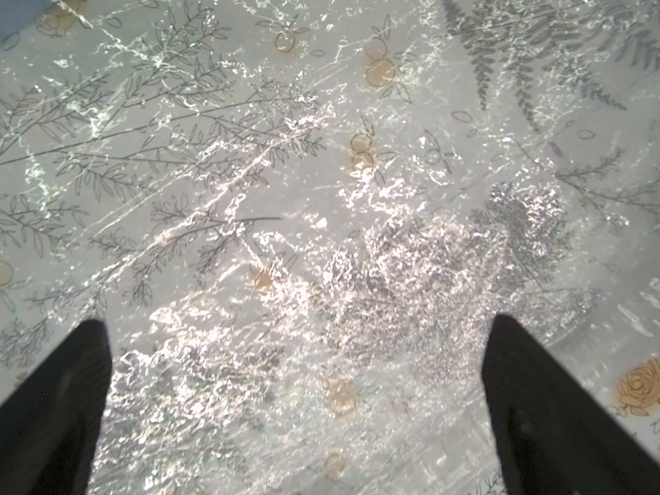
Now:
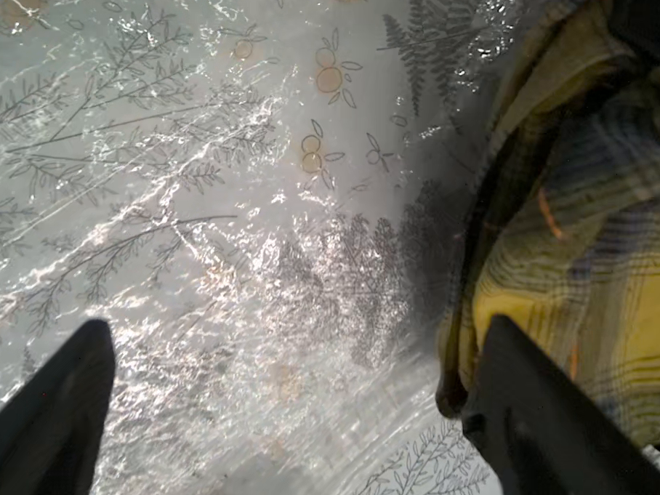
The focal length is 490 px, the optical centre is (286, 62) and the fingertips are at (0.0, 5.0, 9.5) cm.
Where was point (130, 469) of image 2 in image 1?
[200, 475]
